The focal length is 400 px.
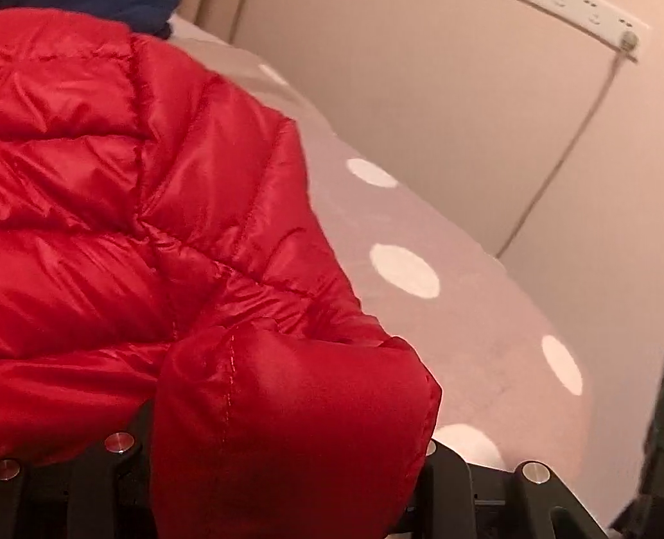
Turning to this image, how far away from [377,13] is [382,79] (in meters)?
0.19

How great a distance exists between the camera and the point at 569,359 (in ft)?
1.19

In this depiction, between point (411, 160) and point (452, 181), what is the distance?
0.402 ft

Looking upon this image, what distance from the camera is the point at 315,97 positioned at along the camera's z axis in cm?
110.1

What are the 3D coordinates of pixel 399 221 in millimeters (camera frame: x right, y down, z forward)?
(74, -51, 425)

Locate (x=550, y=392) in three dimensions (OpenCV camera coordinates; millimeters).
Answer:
(199, 107, 306)

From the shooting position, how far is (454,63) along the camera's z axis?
30.87 inches

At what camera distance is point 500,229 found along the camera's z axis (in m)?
0.79

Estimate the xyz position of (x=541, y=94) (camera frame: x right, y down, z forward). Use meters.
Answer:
(0.434, -0.346, 0.666)

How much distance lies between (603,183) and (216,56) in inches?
28.60

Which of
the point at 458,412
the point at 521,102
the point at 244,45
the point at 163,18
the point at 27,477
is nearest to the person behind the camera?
the point at 27,477

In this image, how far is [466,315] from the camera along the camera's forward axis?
0.34m

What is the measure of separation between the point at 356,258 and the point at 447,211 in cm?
60.2

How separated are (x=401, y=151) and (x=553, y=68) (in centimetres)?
43.2

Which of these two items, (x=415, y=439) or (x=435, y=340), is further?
(x=435, y=340)

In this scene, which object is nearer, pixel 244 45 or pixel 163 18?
pixel 163 18

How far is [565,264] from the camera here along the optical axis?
0.69 meters

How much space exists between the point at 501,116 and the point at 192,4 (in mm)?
1093

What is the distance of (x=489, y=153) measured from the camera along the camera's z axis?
77.8 cm

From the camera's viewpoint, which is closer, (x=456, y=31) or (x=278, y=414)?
(x=278, y=414)

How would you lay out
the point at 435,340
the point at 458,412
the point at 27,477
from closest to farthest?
the point at 27,477 < the point at 458,412 < the point at 435,340

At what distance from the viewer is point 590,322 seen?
0.67 meters

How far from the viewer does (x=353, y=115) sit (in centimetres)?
102.0
